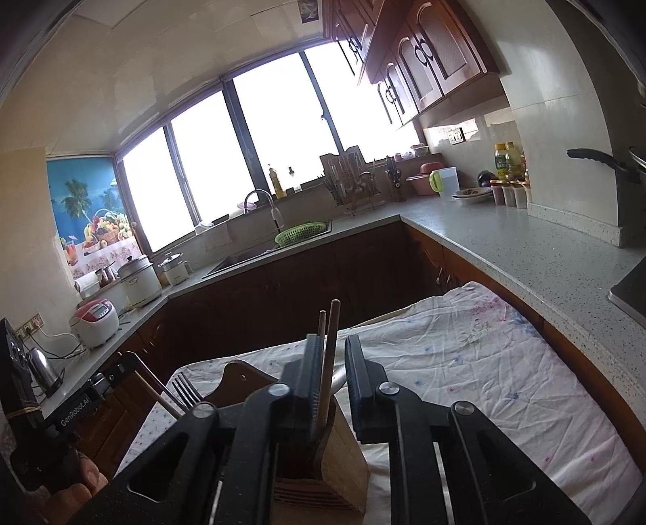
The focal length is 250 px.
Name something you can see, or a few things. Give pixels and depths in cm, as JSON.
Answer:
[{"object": "fork", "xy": [184, 390], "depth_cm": 20.2}]

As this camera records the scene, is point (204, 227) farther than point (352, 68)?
Yes

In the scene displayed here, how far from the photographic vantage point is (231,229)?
1703mm

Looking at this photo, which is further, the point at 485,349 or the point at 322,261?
the point at 322,261

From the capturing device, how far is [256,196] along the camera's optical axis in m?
1.69

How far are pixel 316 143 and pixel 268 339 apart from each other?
1.42m

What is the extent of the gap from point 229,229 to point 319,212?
669 millimetres

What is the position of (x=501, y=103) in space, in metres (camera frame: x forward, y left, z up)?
(0.665, -0.740, 0.737)

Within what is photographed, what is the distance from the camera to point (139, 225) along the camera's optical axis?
6.053 feet

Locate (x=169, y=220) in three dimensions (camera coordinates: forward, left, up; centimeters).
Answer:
(187.7, 142.8, 50.8)

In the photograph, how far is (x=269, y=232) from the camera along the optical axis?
1.69m

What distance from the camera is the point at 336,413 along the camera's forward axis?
0.17 m

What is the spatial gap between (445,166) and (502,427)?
174.3 cm

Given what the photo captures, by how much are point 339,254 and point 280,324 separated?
20.23 inches

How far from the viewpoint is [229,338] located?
4.594ft

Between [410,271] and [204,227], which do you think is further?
[204,227]

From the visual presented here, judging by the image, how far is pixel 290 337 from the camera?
1388 millimetres

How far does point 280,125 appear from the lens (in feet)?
5.36
